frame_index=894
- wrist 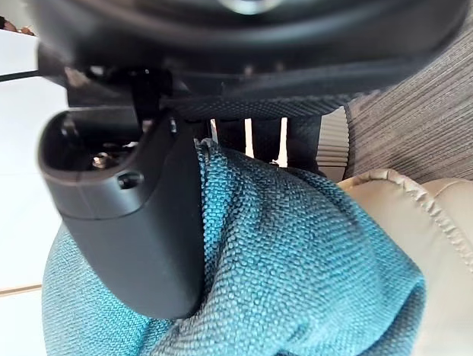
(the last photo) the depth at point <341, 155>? About 70.1 centimetres from the camera.
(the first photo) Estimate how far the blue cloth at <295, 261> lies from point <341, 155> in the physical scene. Close to 71.5 centimetres.
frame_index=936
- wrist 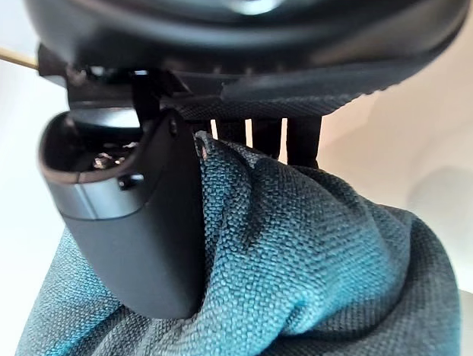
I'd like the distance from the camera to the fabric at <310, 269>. It's roughly 5.9 centimetres from the lens.
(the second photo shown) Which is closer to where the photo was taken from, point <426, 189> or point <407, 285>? Looks like point <407, 285>.
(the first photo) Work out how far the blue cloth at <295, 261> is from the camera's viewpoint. 6.3 centimetres from the camera.
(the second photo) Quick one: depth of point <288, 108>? That's 7.3 centimetres.
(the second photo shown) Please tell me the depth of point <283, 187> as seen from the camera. It's roughly 7.0 centimetres from the lens.
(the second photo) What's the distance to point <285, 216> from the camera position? Maybe 6.5 centimetres.
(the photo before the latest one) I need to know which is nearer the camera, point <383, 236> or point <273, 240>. Point <273, 240>, it seems.
